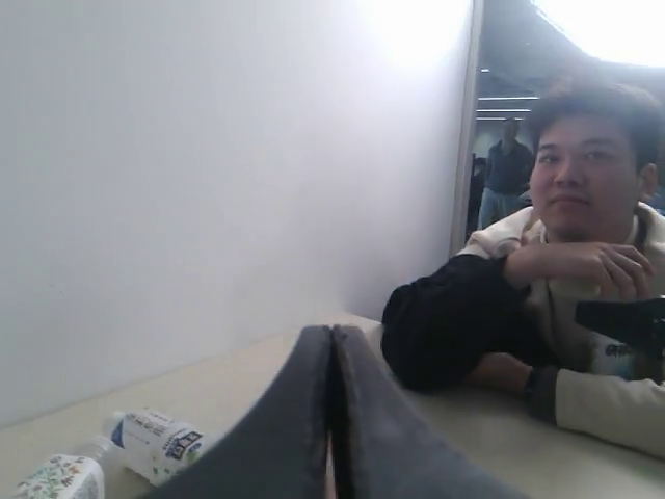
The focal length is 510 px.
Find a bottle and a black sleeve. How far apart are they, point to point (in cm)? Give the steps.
Bottle: pixel (158, 444), depth ≈ 52.0 cm
Black sleeve: pixel (458, 314), depth ≈ 78.8 cm
Offset in the image plane ≈ 37.9 cm
Depth offset = 78.8 − 52.0 = 26.8 cm
Total distance = √(offset in the image plane² + depth offset²) = √(37.9² + 26.8²) = 46.4 cm
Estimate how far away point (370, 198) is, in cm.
119.3
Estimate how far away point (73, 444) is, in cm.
60.0
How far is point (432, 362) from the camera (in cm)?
78.5
